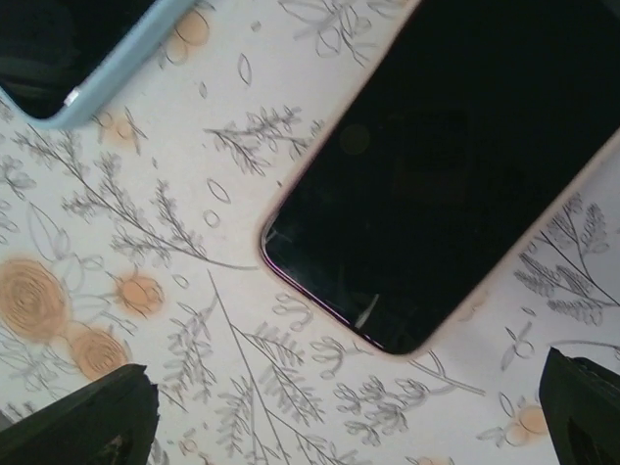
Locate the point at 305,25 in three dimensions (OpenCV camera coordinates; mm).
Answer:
(-1, -70, 144)

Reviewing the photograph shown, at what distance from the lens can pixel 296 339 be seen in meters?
0.17

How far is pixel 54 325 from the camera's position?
0.20 meters

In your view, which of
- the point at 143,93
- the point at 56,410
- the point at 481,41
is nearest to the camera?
the point at 56,410

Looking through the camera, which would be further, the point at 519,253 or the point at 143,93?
the point at 143,93

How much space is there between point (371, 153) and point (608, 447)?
0.10 metres

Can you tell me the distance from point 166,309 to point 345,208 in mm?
92

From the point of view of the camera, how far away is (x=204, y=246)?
17.1 cm

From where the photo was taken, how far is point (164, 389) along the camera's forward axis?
19.1cm

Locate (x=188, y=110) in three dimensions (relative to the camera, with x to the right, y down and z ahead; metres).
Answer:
(-0.045, -0.045, 0.161)

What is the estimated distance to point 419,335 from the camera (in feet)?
0.47

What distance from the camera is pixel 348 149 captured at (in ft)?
0.45

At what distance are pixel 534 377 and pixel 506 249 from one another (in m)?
0.06

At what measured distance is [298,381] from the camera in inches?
6.84

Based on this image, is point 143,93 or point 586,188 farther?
point 143,93

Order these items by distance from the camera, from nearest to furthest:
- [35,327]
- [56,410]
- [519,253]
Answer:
[56,410], [519,253], [35,327]

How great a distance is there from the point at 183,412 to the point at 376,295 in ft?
0.35

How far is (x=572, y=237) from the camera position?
0.14m

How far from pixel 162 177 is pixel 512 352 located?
149 mm

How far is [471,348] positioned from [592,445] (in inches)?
2.96

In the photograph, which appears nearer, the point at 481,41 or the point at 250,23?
the point at 481,41

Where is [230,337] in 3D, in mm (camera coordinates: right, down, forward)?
(-32, 43, 177)

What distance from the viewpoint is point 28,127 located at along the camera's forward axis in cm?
17.9
